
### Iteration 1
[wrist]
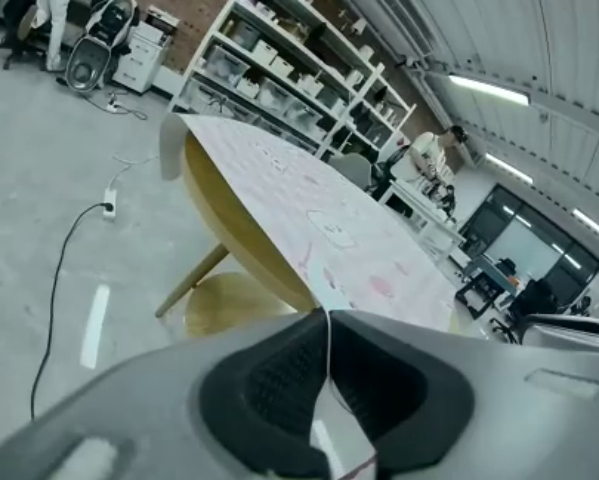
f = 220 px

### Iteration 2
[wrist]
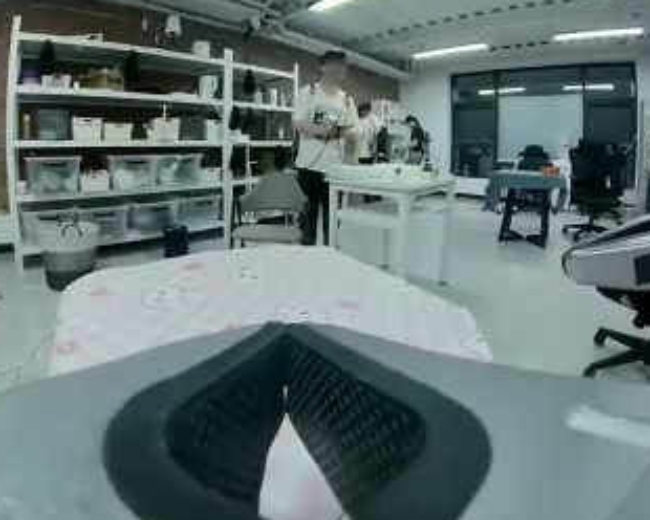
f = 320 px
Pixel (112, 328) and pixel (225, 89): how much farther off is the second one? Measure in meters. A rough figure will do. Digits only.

2.4

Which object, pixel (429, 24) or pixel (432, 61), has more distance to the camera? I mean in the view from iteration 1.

pixel (432, 61)

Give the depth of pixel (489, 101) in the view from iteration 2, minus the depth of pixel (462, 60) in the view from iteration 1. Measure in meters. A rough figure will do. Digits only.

3.3

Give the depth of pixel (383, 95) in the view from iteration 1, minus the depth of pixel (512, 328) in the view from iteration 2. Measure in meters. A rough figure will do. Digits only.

0.8

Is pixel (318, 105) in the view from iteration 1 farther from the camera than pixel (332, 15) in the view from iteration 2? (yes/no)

no

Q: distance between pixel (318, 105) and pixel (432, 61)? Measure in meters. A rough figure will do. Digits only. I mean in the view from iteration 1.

2.2

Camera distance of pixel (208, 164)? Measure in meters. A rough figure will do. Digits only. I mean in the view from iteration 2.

3.2

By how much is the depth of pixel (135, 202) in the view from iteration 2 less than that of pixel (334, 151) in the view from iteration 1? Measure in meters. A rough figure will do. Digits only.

0.6

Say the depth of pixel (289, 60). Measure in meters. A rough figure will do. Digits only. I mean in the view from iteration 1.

2.4

